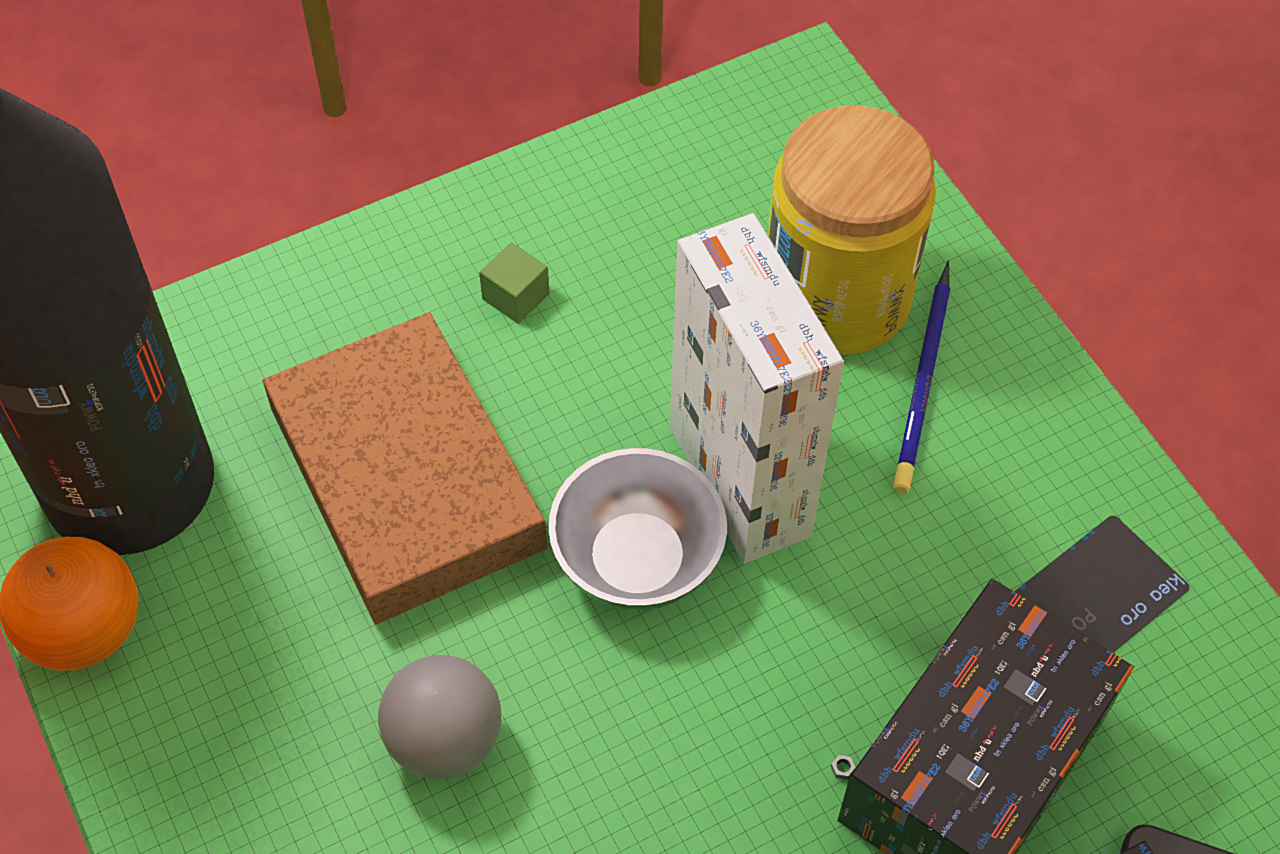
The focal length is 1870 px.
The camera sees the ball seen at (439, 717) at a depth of 834 mm.
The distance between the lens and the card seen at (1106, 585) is 931 mm.
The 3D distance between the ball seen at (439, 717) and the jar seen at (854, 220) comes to 308 mm.
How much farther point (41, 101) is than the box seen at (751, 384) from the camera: 1423 mm.
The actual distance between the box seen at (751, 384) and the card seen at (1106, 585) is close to 239 mm.
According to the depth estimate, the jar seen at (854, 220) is 904 mm from the camera.
